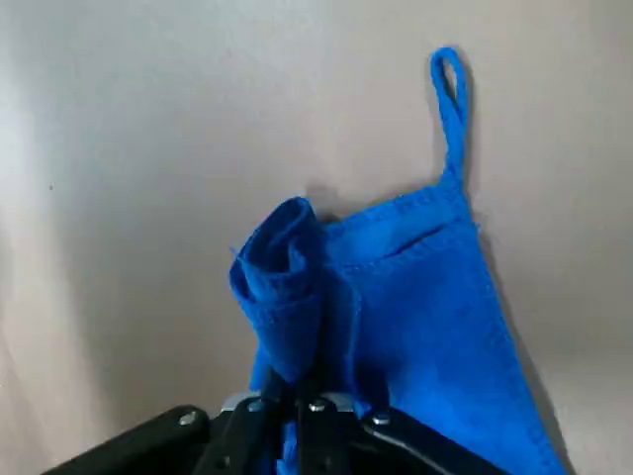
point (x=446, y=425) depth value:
14.5 cm
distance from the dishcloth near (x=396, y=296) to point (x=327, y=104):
8.2 cm
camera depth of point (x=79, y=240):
25.6 cm
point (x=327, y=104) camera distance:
15.7 cm
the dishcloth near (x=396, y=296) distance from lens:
14.6 cm
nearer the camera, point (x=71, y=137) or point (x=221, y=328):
point (x=221, y=328)
